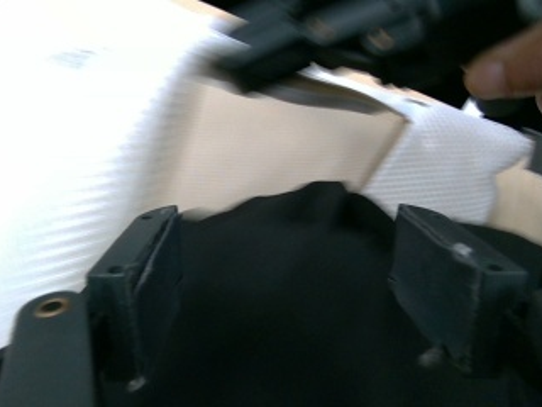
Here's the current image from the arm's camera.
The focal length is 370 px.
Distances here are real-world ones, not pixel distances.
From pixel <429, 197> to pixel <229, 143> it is 0.164 m.
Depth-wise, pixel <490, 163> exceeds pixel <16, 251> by 0.053 m.
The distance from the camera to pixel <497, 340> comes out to 0.072 m.
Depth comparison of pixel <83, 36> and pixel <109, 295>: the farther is pixel <83, 36>.
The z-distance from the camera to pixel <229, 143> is 0.311 m.
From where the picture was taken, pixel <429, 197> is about 0.279 m away.
